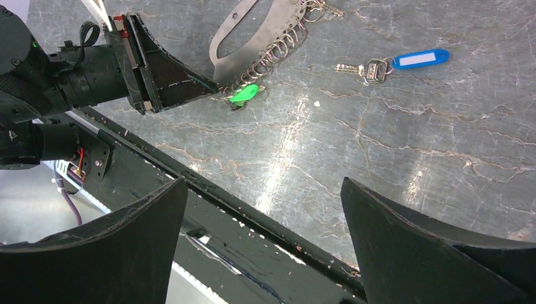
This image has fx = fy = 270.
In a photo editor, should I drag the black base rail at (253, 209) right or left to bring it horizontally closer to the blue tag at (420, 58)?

right

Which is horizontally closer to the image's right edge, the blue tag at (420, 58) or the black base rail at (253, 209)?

the blue tag

